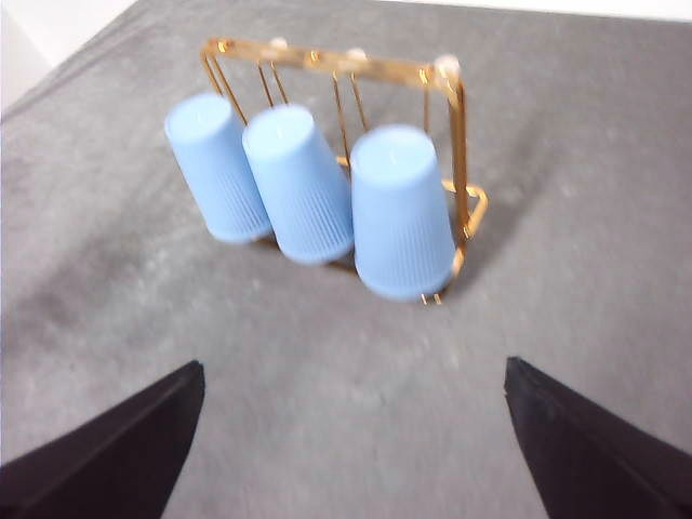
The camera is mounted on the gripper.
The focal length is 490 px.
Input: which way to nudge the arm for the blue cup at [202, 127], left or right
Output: left
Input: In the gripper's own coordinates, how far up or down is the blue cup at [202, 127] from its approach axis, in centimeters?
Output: up 2.9
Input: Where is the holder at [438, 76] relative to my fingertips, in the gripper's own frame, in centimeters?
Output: right 5.4, up 6.7 and forward 23.5
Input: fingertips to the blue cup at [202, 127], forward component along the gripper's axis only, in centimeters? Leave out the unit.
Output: 29.4
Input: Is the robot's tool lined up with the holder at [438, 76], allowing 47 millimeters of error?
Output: No
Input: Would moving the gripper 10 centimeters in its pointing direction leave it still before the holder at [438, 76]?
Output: Yes
